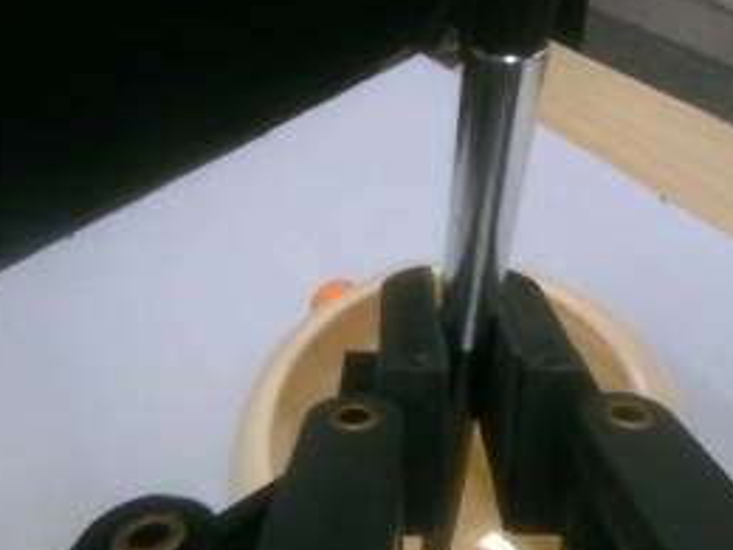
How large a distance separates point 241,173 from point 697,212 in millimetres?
253

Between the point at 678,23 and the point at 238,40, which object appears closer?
the point at 238,40

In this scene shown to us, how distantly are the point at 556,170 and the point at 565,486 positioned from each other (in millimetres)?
272

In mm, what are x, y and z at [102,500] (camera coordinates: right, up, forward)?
(-102, -87, 241)

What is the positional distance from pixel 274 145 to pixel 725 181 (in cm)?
25.8

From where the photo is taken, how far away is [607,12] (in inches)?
69.01

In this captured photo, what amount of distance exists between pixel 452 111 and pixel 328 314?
24.9 centimetres

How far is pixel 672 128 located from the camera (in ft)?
1.183

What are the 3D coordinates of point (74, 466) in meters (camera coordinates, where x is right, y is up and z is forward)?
(-0.118, -0.078, 0.253)

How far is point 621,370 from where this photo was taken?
0.131m

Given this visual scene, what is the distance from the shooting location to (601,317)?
0.144 metres

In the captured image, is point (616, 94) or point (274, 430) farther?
point (616, 94)

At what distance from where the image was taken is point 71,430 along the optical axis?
10.43 inches

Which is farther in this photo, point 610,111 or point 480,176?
point 610,111

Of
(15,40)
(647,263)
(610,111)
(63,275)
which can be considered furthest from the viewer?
(15,40)

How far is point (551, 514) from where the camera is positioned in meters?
0.079

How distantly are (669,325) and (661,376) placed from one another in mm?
132

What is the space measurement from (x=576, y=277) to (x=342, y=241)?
116 millimetres

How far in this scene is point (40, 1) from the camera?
52.8 cm

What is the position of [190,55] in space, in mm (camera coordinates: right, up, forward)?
(-174, 219, 617)

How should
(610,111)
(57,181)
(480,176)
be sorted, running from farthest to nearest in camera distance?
(57,181)
(610,111)
(480,176)

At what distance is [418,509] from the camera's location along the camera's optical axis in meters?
0.080

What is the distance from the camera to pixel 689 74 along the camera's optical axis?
59.19 inches
